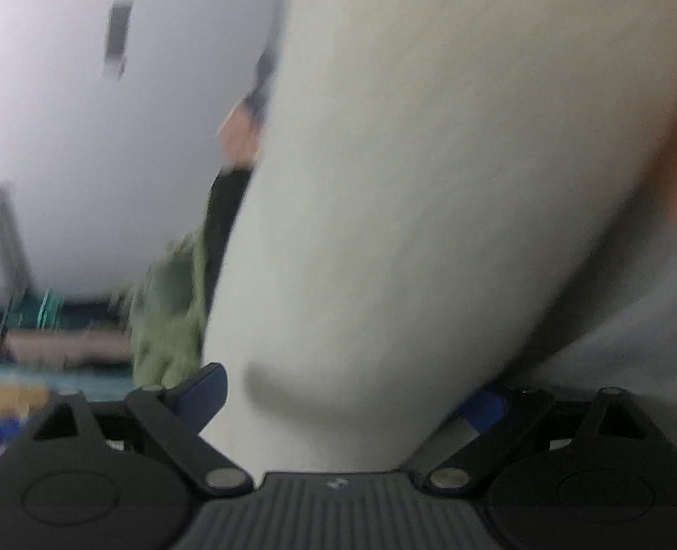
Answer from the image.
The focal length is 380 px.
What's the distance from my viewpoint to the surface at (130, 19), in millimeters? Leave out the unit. 1176
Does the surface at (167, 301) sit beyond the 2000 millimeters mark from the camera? Nope.
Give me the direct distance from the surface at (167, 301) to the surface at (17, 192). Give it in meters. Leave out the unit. 1.689
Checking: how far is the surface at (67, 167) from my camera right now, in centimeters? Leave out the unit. 156.8
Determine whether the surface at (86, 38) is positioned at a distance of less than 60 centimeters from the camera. Nope.
